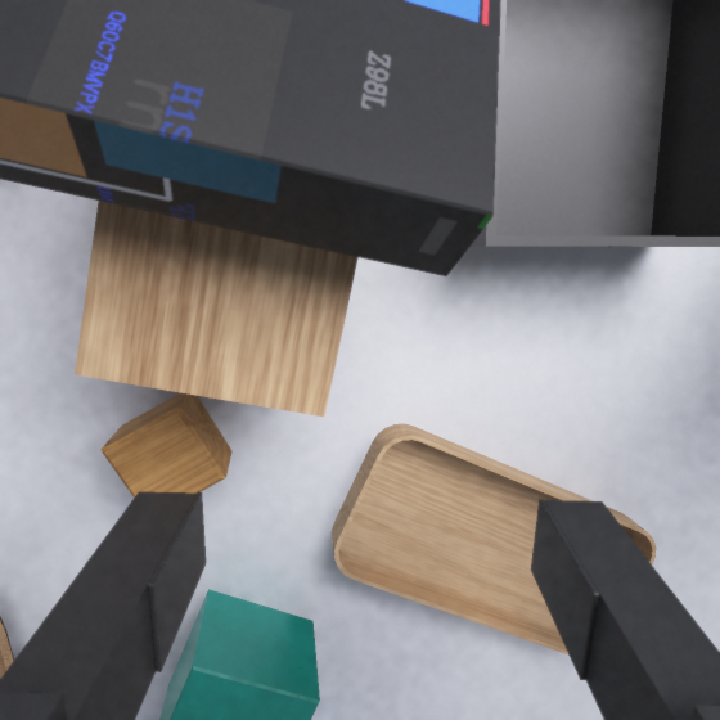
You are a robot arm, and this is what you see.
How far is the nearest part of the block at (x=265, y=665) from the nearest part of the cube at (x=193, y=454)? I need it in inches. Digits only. 2.0
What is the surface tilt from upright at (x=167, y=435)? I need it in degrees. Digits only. 90
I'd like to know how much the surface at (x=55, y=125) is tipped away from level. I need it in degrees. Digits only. 59
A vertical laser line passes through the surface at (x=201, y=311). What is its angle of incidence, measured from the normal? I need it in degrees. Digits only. 0
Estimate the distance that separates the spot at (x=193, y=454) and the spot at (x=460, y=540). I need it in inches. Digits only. 5.0
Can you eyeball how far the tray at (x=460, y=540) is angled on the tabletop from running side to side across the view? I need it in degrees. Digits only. 25
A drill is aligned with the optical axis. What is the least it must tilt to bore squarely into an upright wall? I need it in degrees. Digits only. 77
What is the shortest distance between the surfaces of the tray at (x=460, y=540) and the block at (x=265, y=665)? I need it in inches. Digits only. 1.3
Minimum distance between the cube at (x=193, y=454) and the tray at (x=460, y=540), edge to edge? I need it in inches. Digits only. 2.1
